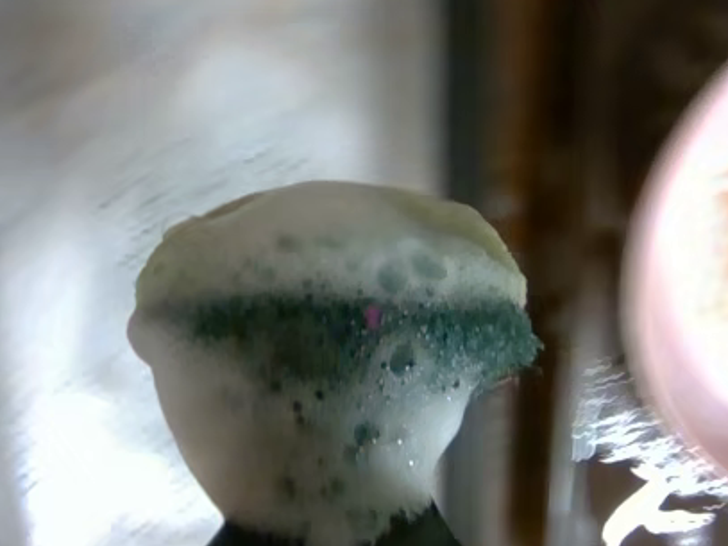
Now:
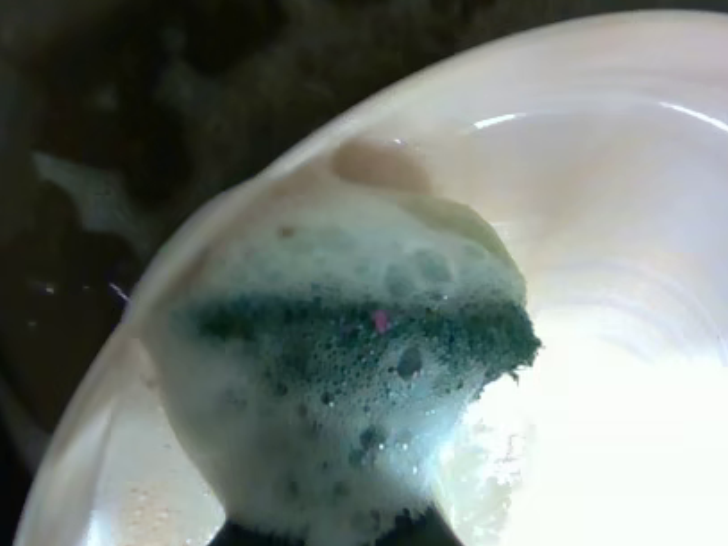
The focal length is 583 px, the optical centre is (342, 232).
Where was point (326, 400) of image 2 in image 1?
moved
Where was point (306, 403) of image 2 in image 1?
moved
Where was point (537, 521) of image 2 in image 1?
out of view
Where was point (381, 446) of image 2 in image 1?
moved
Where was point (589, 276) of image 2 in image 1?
out of view
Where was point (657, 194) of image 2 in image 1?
out of view
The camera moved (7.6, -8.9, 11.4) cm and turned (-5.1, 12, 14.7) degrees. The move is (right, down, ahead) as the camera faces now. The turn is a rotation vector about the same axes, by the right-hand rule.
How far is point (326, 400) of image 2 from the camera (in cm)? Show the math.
Match in image 1: it moved, so can't triangulate
Depth ≈ 7.1 cm
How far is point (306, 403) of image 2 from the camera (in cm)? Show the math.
Match in image 1: it moved, so can't triangulate
Depth ≈ 7.1 cm
